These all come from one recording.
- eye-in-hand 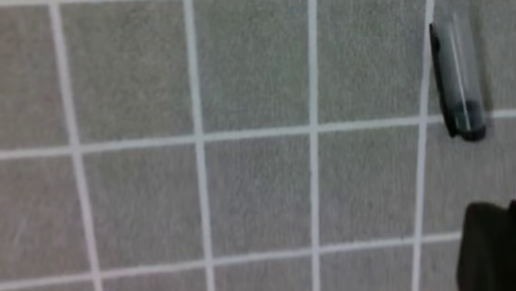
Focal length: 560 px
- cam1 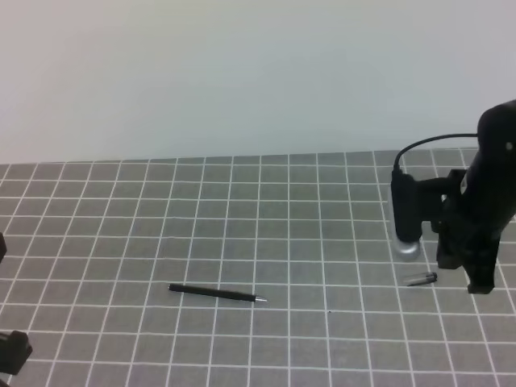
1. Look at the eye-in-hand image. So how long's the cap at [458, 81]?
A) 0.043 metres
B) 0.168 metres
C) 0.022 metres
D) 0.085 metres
A) 0.043 metres
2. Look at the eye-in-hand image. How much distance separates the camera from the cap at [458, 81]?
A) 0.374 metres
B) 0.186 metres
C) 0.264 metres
B) 0.186 metres
